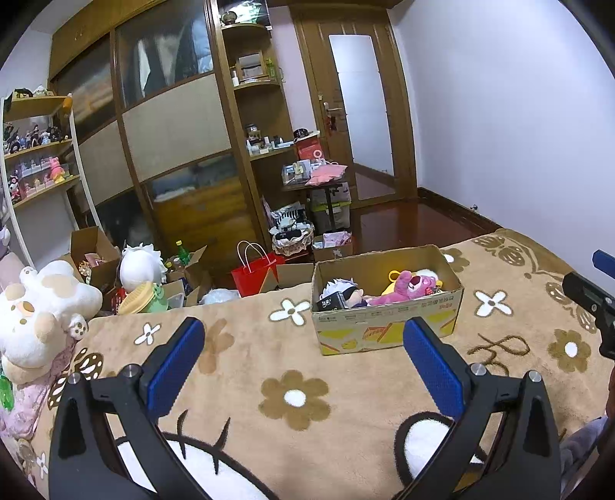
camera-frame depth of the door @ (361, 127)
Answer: 185.0 cm
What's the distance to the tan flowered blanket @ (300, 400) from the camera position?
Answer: 31.9 cm
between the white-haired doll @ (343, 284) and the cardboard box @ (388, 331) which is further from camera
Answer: the white-haired doll
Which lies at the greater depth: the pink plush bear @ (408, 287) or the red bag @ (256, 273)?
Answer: the red bag
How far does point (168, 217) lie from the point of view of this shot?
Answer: 138.3 cm
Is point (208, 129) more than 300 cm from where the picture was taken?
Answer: nope
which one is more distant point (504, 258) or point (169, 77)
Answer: point (169, 77)
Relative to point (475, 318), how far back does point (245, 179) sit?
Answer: 93.3 cm
